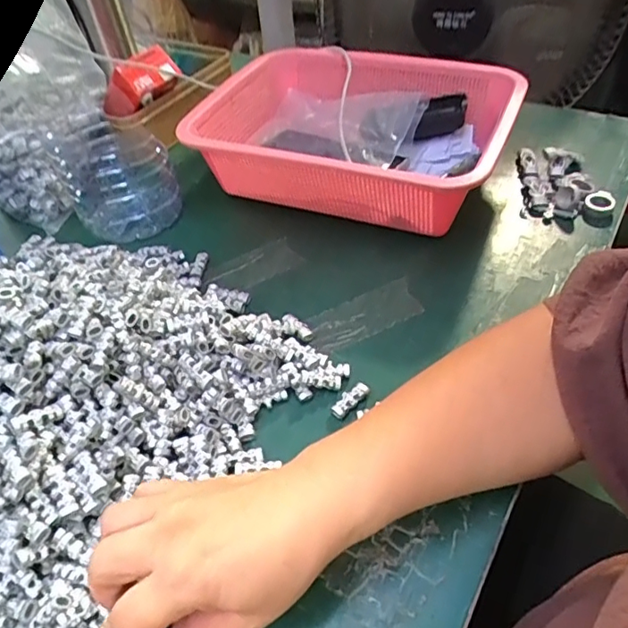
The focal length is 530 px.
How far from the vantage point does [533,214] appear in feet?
1.673

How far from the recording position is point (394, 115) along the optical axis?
0.521 m

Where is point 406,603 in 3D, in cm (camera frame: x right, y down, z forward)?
(5.1, 15.8, 28.8)

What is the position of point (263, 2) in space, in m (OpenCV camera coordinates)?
(-0.057, -0.358, 0.613)

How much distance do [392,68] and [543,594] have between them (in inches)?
20.65

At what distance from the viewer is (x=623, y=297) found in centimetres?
27.5

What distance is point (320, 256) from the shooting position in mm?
491

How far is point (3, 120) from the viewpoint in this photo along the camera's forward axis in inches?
21.61

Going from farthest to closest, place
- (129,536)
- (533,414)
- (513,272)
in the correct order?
(513,272) > (533,414) > (129,536)

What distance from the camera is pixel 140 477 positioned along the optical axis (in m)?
0.335

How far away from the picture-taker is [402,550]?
12.06 inches

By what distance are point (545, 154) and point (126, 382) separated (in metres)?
0.457

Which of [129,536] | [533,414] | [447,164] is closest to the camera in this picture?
[129,536]

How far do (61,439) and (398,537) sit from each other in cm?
22.0

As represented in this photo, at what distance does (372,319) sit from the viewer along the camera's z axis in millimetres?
433

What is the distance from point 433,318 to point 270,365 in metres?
0.141

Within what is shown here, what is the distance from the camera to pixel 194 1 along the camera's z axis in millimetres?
1867

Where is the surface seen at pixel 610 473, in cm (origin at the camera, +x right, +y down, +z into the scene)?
(16.3, 8.8, 29.0)

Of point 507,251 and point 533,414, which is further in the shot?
point 507,251

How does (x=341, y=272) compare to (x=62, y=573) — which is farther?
(x=341, y=272)

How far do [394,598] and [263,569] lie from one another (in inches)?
3.64

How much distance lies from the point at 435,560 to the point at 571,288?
6.82 inches

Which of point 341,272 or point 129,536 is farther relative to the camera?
point 341,272
